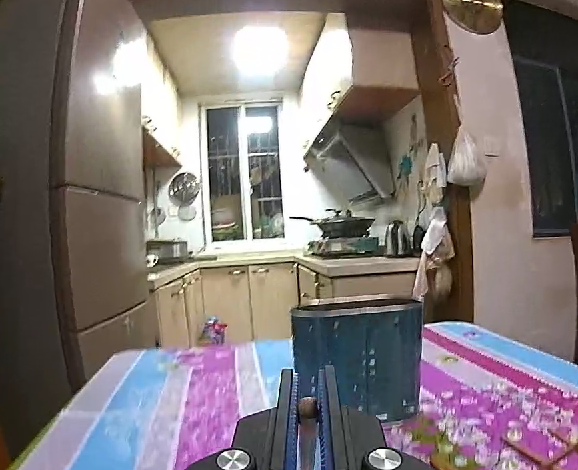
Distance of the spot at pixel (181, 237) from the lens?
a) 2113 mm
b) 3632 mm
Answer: b
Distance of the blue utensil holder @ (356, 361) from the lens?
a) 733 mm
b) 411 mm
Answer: b
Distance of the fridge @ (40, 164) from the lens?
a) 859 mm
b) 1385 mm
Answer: a
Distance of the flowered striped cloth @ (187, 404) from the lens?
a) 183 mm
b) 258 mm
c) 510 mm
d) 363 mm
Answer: c
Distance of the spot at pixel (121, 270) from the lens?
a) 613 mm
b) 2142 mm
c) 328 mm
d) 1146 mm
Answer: d
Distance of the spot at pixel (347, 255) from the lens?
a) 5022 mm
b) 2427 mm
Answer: b
